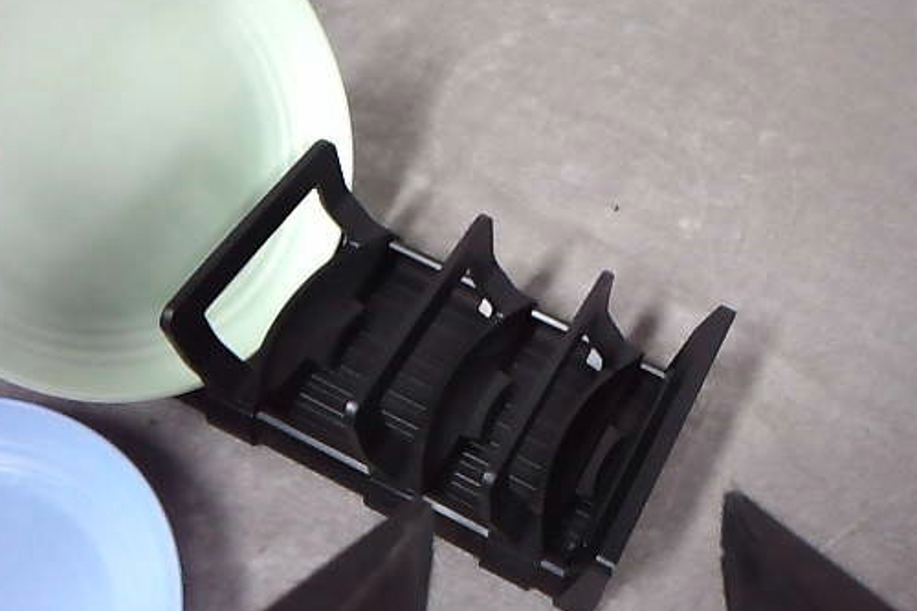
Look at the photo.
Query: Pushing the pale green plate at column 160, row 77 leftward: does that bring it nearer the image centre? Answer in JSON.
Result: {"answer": "no"}
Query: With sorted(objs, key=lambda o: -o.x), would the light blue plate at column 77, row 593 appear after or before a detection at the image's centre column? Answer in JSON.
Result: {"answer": "after"}
